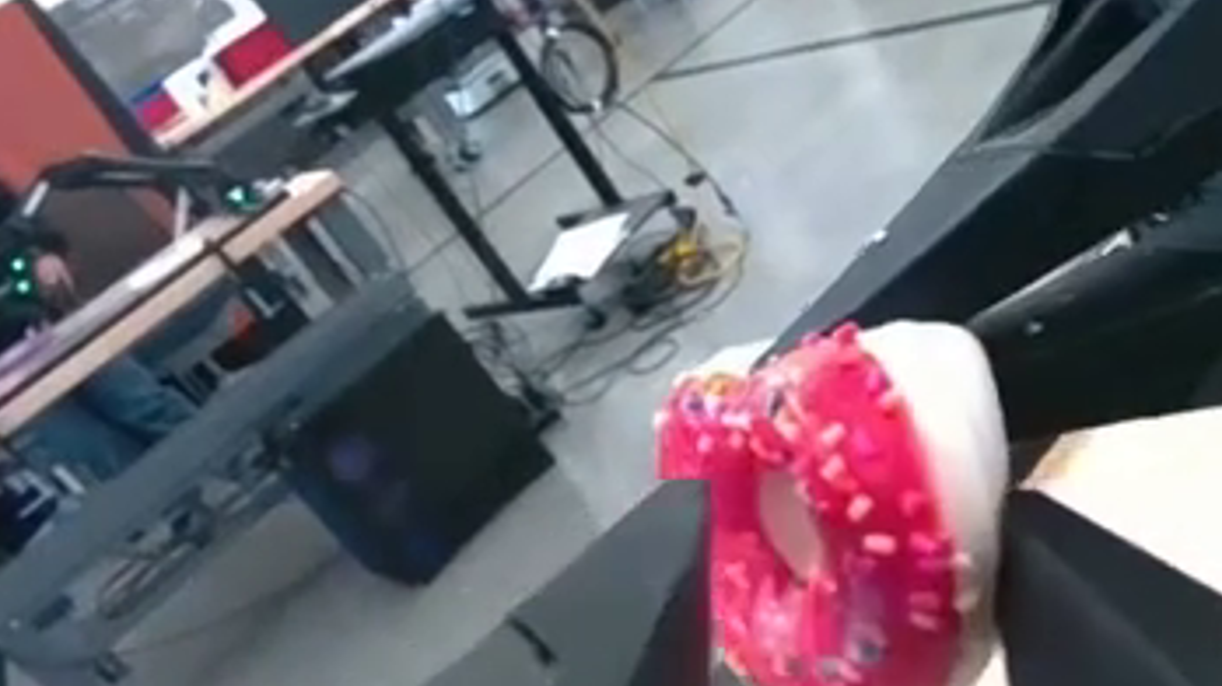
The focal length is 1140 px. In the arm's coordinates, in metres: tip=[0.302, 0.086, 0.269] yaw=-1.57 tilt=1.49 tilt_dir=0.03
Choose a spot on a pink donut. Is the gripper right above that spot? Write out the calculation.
Pink donut: at (828, 530)
Spot straight below the gripper: (867, 535)
Error right in the image ≈ -0.003 m
Error up in the image ≈ -0.003 m
Image right, in the arm's axes = (cos(yaw), sin(yaw)) = (cos(-1.57), sin(-1.57)) = (0.001, -1.000)
Image up, in the arm's axes = (-sin(yaw), cos(yaw)) = (1.000, 0.001)
Move = error right × image right + error up × image up = -0.003 × (0.001, -1.000) + (-0.003) × (1.000, 0.001) = (-0.003, 0.003) m
New position = tip + move = (0.302, 0.086) + (-0.003, 0.003) = (0.299, 0.089) m
Length of the move = √((-0.003)² + 0.003²) = 0.004 m
Lined up (within 0.02 m)? 0.004 < 0.02, so yes
